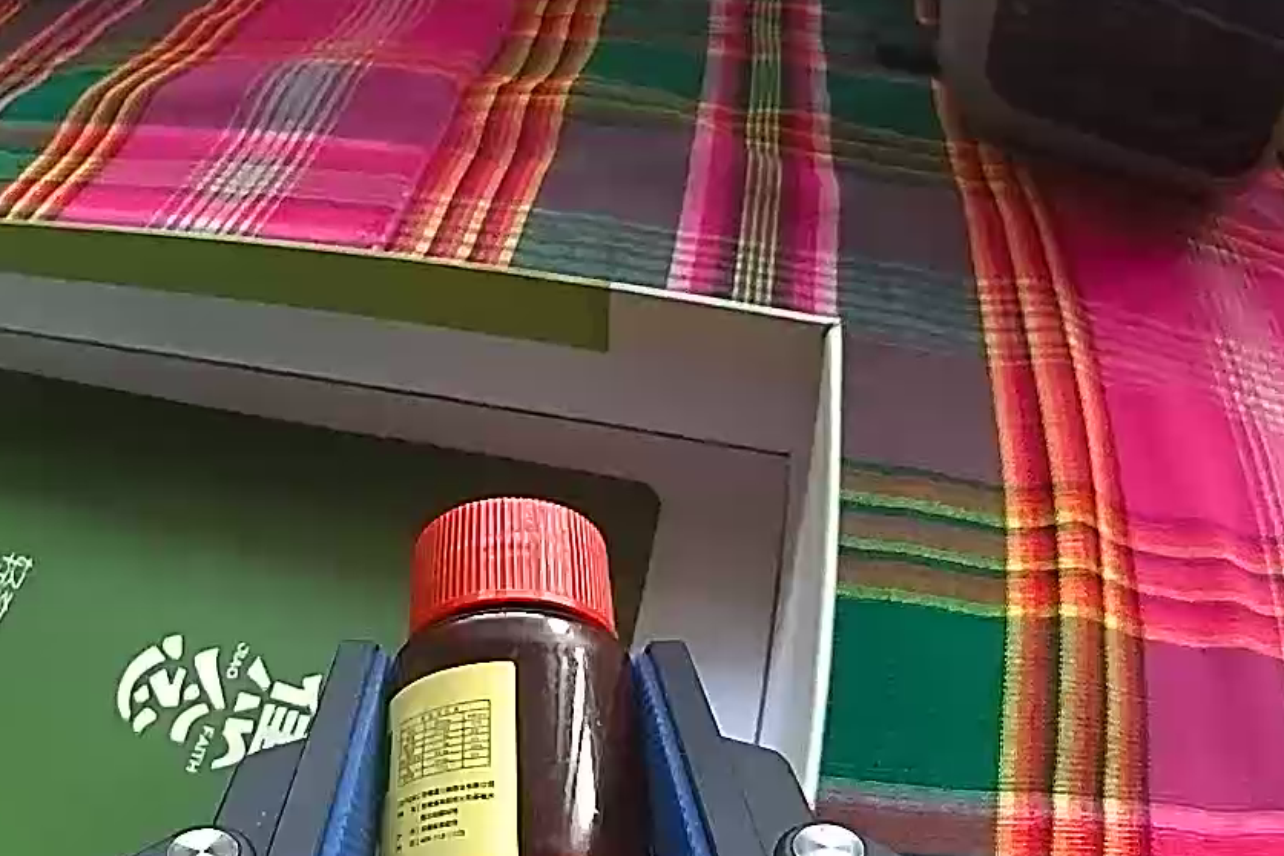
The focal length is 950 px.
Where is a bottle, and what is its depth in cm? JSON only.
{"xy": [511, 821], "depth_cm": 8.8}
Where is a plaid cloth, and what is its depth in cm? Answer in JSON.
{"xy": [1211, 599], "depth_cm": 14.7}
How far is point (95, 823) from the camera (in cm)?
13.2
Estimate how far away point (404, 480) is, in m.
0.172
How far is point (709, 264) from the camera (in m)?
0.213
